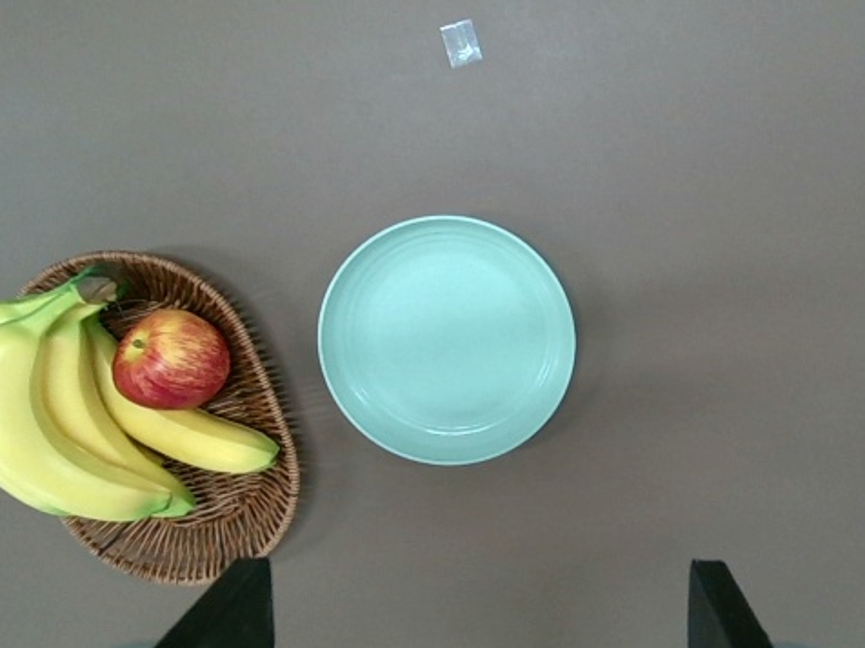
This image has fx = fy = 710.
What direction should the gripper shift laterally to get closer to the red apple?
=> left
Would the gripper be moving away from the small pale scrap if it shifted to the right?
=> yes
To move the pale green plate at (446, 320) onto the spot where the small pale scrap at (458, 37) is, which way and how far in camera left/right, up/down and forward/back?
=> 1.4 centimeters right, 21.0 centimeters up and 4.0 centimeters back
